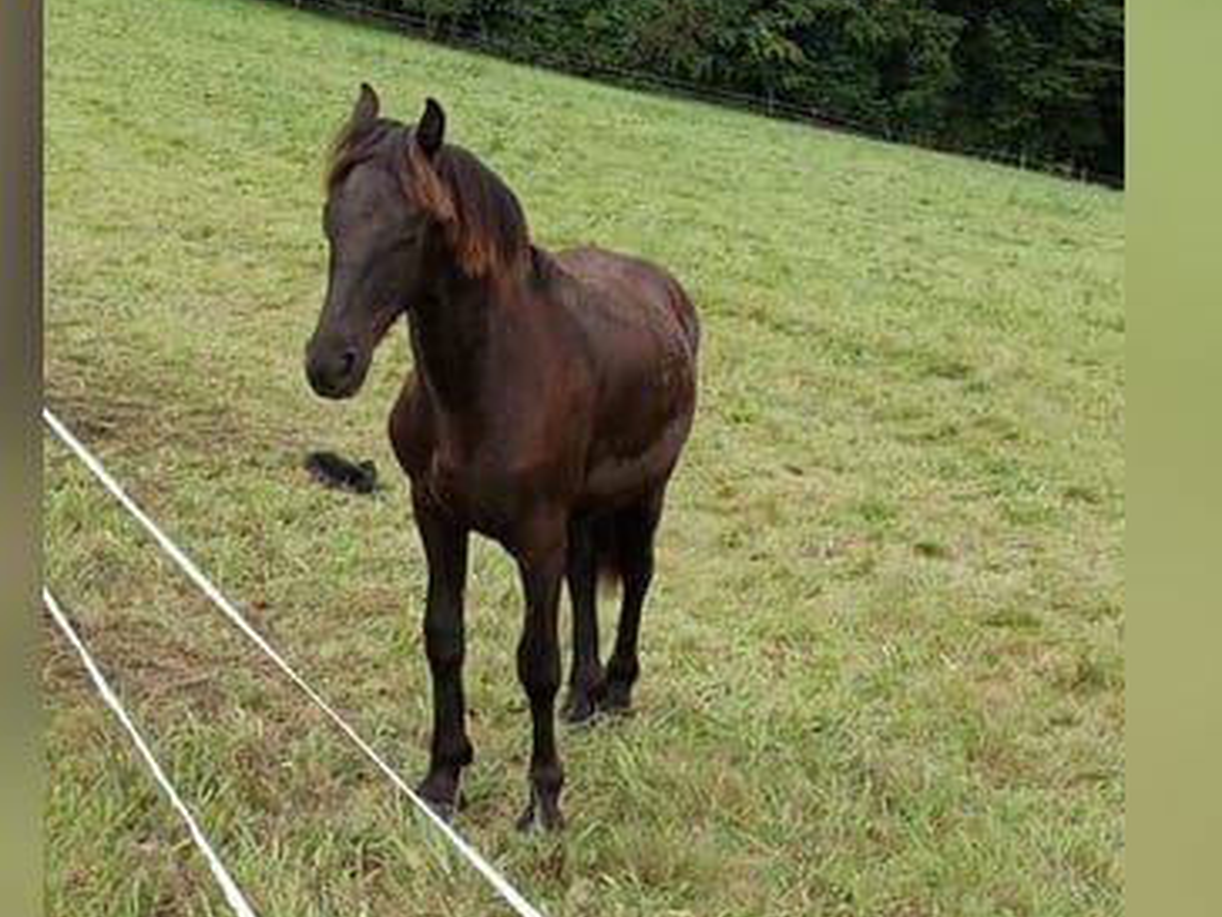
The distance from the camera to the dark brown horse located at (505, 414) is 403 centimeters.
